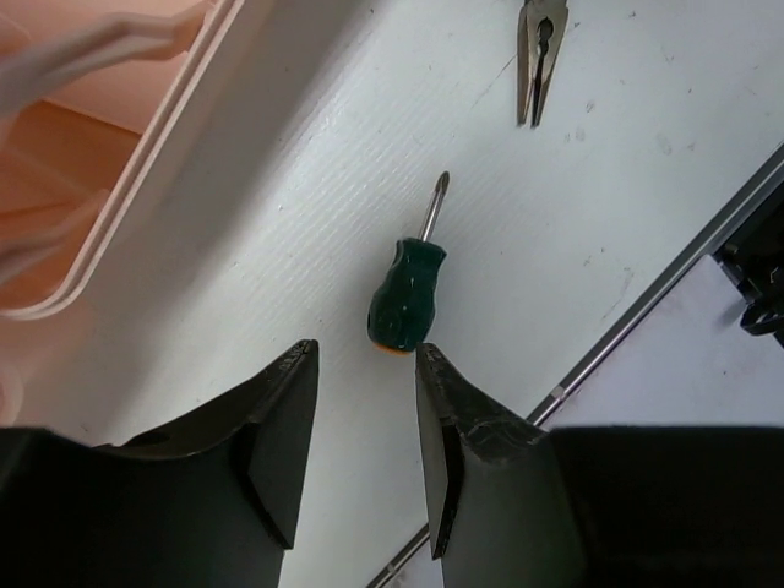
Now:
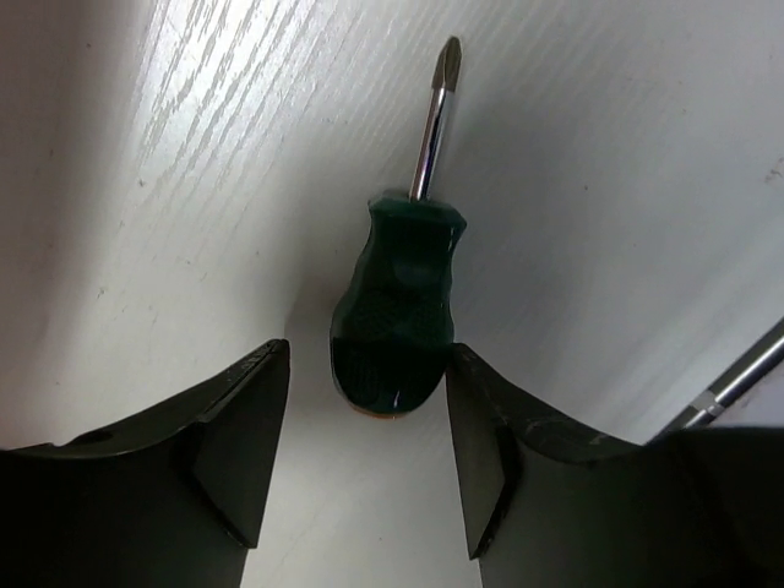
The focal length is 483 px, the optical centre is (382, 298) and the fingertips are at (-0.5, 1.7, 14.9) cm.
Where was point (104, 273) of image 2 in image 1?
[241, 253]
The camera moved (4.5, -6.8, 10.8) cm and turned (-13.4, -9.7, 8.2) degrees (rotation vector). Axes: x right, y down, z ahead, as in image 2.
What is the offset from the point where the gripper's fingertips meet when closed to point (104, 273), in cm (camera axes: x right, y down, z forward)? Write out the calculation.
Match in image 1: (241, 253)
Lens distortion: small
Corrected for the turn = (241, 253) rotated by (13.4, 9.7, -8.2) degrees = (309, 154)
Shift in x = 309 - 104 = 205 px
Pixels from centre = 309 - 382 = -73 px
Depth = (focal length * move right - pixels from centre * move ahead) / shift = (483 * 4.5 - (-73) * 10.8) / 205 = (2173.5 - (-788.4)) / 205 = 2961.9 / 205 = 14.4 cm
Right of the camera = (x - centre x) * depth / focal length = (104 - 382) * 14.4 / 483 = -8.3 cm
Down from the camera = (y - centre y) * depth / focal length = (273 - 298) * 14.4 / 483 = -0.7 cm
From the fingertips = (right, down, depth) - fingertips = (-8.3, -0.7, 14.4) - (-0.5, 1.7, 14.9) = (-7.8, -2.4, -0.5) cm
Between the fingers? no
